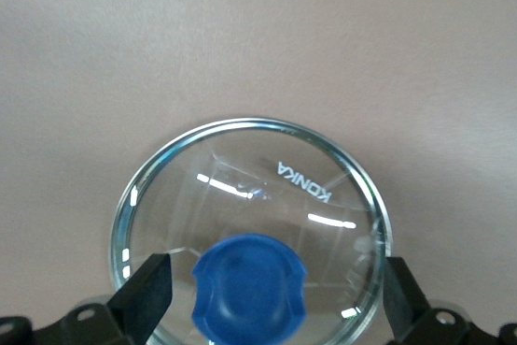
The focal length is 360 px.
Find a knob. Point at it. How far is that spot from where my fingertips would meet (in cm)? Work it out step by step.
Where the fingertips would meet: pixel (277, 277), depth ~ 16.4 cm
Knob: pixel (250, 291), depth ~ 18.1 cm
Ahead = object depth - fingertip depth = 18.1 - 16.4 = 1.7 cm
Right of the fingertips ~ -1.5 cm
Down from the fingertips ~ 1.3 cm
Distance = sqrt(ahead**2 + right**2 + down**2) = sqrt(1.7**2 + (-1.5)**2 + 1.3**2) = 2.6 cm
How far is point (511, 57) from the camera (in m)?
0.230
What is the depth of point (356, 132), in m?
0.228
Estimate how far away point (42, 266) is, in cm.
22.2
